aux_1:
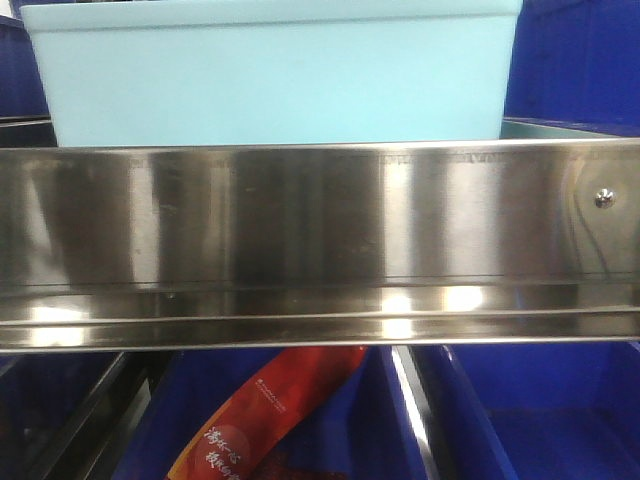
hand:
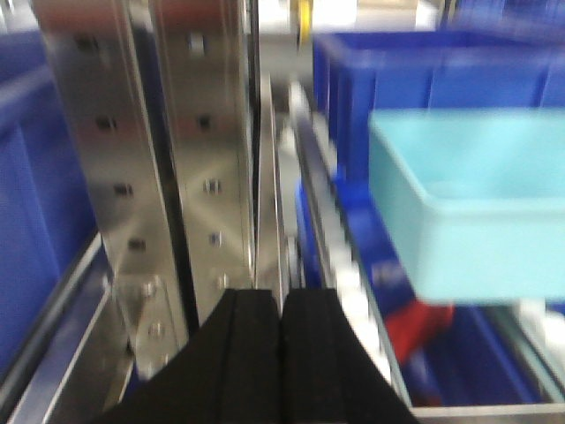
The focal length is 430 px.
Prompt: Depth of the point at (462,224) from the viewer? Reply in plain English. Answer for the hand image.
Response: The depth is 32.1 cm.

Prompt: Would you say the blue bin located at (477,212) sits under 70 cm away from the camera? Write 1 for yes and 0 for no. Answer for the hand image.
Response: 1

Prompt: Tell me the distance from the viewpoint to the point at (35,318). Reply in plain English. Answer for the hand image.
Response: That's 32.9 cm.

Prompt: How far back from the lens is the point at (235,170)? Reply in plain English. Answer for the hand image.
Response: The depth is 29.5 cm.

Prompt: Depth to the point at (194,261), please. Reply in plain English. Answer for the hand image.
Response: 34.3 cm from the camera.

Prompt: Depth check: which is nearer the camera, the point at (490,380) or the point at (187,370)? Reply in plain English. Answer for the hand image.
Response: Going with the point at (187,370).

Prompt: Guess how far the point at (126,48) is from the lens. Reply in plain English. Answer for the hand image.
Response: 24.3 cm or so.

